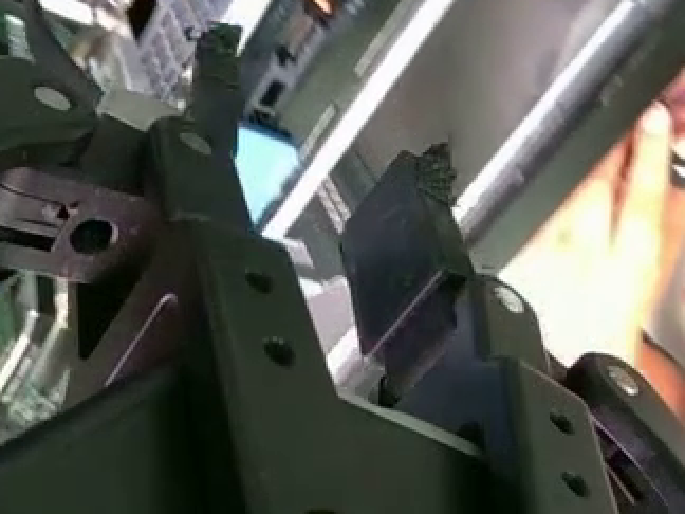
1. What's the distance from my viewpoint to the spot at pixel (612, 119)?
roughly 22.5 cm
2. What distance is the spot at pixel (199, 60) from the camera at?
roughly 13.6 cm
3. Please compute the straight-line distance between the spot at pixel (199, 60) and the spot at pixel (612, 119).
roughly 12.8 cm
